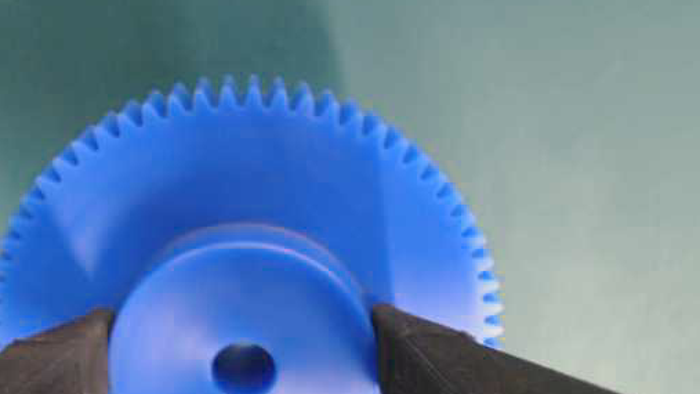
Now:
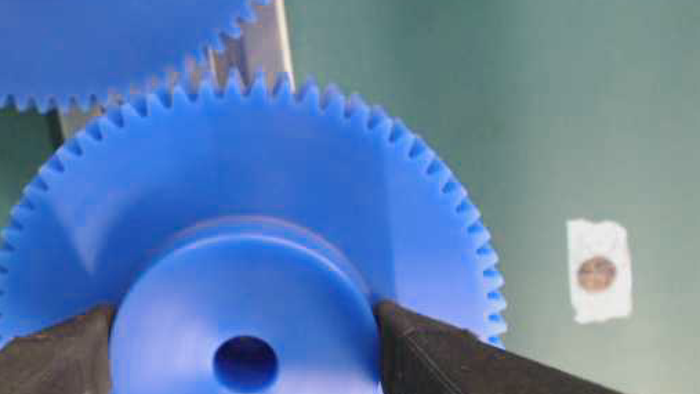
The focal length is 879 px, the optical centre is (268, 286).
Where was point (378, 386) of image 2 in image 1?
moved
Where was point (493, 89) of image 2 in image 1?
[154, 48]
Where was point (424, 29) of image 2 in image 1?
out of view
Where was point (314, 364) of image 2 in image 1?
moved
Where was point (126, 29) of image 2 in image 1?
out of view
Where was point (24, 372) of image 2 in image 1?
on the gripper
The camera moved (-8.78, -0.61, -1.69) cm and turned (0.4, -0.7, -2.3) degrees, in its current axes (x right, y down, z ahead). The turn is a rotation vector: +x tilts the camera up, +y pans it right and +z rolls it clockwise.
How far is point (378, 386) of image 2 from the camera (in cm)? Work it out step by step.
In image 1: it moved, so can't triangulate
Depth ≈ 16.2 cm
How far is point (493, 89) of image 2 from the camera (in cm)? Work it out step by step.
In image 1: (154, 48)
Lens distortion: small
Without the rotation = (154, 48) rotated by (-0.4, 0.7, 2.3) degrees = (175, 51)
Shift in x = 175 - 493 = -318 px
Pixels from centre = 175 - 268 = -93 px
Depth = (focal length · move right - pixels from centre · move ahead) / shift = (879 · (-8.78) - (-93) · (-1.69)) / (-318) = (-7717.62 - 157.17) / (-318) = -7874.79 / (-318) = 24.8 cm
